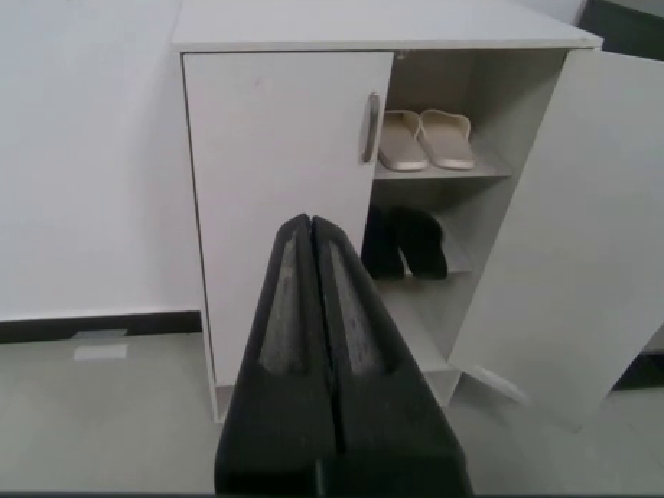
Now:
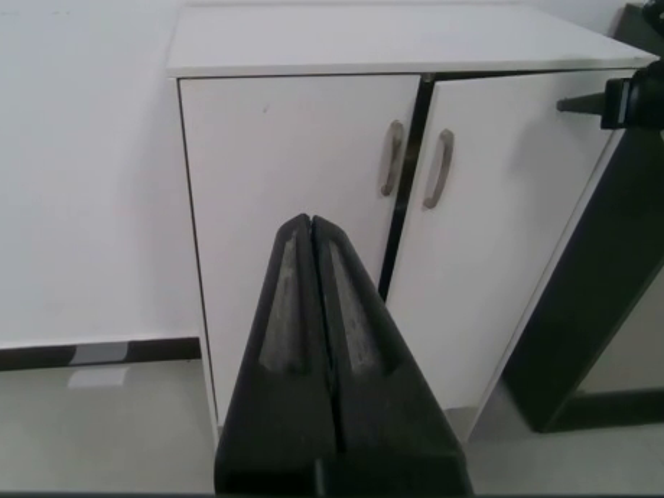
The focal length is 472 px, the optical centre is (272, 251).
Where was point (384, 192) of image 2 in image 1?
[364, 159]
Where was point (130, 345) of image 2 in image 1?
[133, 319]
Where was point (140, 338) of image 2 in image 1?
[143, 311]
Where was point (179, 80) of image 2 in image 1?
[183, 54]
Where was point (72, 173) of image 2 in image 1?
[82, 151]
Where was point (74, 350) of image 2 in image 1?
[79, 323]
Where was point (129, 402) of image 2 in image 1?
[132, 371]
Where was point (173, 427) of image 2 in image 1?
[174, 394]
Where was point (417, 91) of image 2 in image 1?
[391, 67]
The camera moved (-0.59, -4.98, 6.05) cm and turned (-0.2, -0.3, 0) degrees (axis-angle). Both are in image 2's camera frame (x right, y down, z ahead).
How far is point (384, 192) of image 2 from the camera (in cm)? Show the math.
Same point in image 1: (364, 159)
Lens distortion: small
With the camera's turn undone = (364, 159) rotated by (0.2, 0.3, 0) degrees = (367, 157)
Parallax in y = 157 − 192 = -35 px
Pixels from centre = 157 − 251 = -94 px
Depth = (focal length × move down − pixels from centre × move ahead) / parallax = (472 × (-4.98) − (-94) × 6.05) / (-35) = (-2350.56 − (-568.7)) / (-35) = -1781.86 / (-35) = 50.9 cm
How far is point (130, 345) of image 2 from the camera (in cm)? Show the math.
Same point in image 1: (133, 319)
Lens distortion: small
With the camera's turn undone = (133, 319) rotated by (0.2, 0.3, 0) degrees = (136, 317)
Parallax in y = 317 − 345 = -28 px
Pixels from centre = 317 − 251 = 66 px
Depth = (focal length × move down − pixels from centre × move ahead) / parallax = (472 × (-4.98) − 66 × 6.05) / (-28) = (-2350.56 − 399.3) / (-28) = -2749.86 / (-28) = 98.2 cm
